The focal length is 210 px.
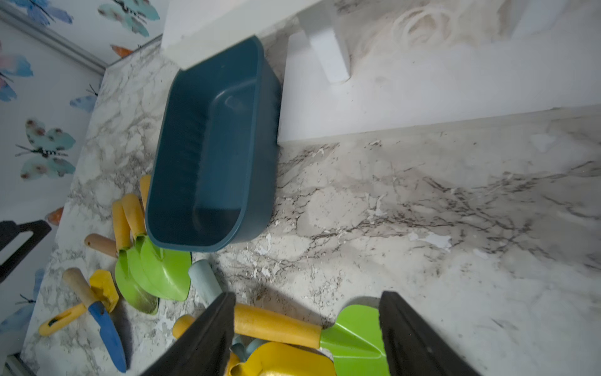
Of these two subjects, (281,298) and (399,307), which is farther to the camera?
(281,298)

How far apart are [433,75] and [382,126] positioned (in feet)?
0.200

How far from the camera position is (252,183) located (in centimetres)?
20.5

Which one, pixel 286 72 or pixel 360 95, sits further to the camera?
pixel 286 72

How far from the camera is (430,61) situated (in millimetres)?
202

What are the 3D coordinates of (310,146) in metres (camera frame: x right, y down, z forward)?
(0.011, -0.046, 0.257)

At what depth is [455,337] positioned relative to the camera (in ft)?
0.540

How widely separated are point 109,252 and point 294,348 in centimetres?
35.9

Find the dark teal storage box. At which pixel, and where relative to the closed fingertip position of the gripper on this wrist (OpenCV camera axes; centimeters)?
(211, 146), offset (-14.3, -11.0, 23.9)

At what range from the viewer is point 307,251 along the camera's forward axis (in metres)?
0.231

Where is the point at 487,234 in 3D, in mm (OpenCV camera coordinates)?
(150, 36, 169)

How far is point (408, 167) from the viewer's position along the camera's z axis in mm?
205

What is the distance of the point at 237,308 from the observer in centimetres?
21.1

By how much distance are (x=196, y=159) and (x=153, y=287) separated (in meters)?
0.181

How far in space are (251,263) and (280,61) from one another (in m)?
0.267

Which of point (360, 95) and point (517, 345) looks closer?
point (517, 345)

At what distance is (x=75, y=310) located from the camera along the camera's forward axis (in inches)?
14.71

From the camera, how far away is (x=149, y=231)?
0.253 metres
